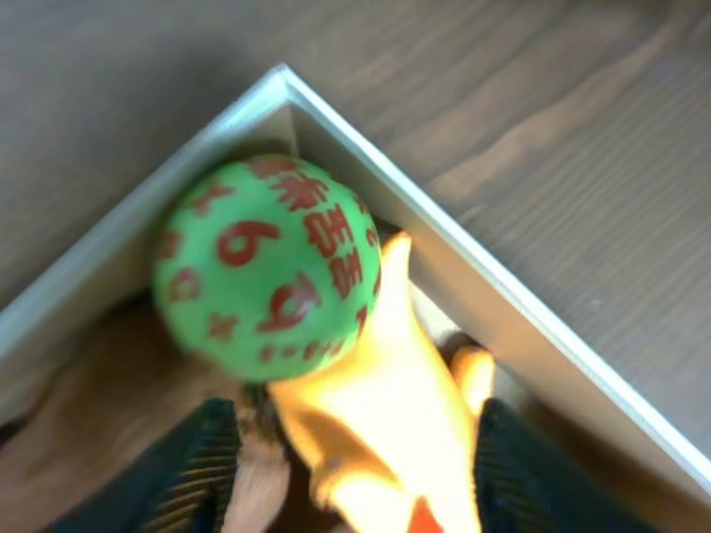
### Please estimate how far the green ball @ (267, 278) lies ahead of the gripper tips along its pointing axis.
Still 41 millimeters.

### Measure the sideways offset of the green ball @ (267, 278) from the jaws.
It's 18 millimeters to the left.

